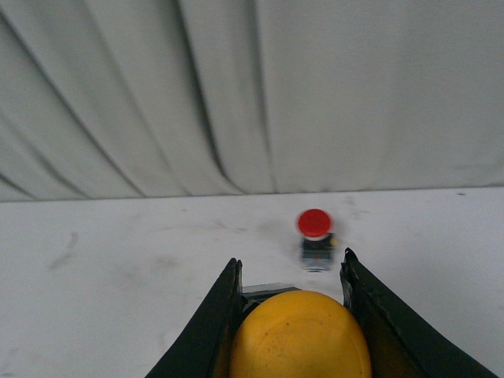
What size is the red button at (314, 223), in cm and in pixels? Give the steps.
Physical span ≈ 3.6 cm
Edges: (298, 223), (331, 223)
Apparent span = 331 − 298 = 33 px
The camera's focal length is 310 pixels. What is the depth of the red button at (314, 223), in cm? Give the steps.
Depth = focal length × physical span / apparent span = 310 × 3.6 / 33 = 33.8 cm
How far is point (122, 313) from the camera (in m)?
0.387
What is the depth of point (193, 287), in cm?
39.5
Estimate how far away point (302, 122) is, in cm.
35.5
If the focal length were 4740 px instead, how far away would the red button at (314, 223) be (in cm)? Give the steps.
Depth = focal length × physical span / apparent span = 4740 × 3.6 / 33 = 517.1 cm
